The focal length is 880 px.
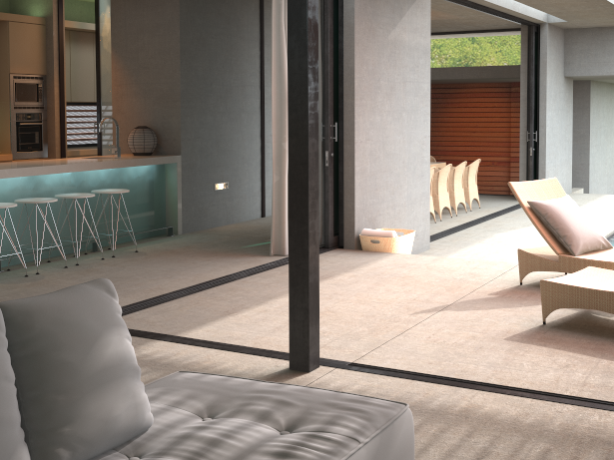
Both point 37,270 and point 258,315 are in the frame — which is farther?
point 37,270

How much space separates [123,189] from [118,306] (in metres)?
6.14

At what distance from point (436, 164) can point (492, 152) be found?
20.9 ft

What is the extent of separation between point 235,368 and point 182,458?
2254mm

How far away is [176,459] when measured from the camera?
2.59 meters

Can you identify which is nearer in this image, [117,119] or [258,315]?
[258,315]

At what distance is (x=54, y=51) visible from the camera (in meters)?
10.6

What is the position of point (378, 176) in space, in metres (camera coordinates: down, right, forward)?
(-0.58, 0.77, 9.47)

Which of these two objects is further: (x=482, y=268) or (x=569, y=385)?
(x=482, y=268)

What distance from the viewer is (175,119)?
9887 millimetres

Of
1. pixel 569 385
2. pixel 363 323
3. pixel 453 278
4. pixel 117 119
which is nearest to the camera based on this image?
pixel 569 385

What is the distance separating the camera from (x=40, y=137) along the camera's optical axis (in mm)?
10728

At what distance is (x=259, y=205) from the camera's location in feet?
37.7

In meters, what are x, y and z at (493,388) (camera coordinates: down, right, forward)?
(0.79, 0.93, 4.52)

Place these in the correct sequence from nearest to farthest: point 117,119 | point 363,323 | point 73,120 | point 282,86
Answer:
point 363,323 < point 282,86 < point 117,119 < point 73,120

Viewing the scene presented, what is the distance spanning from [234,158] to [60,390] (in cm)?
852

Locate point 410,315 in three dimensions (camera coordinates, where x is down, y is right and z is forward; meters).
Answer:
(0.59, 0.71, 6.17)

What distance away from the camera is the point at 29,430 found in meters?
2.44

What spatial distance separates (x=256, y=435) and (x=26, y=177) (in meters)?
5.95

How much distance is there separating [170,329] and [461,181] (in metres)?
9.42

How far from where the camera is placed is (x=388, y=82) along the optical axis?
31.4 feet

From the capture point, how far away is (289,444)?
2685 millimetres

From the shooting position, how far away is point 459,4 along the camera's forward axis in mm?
12770
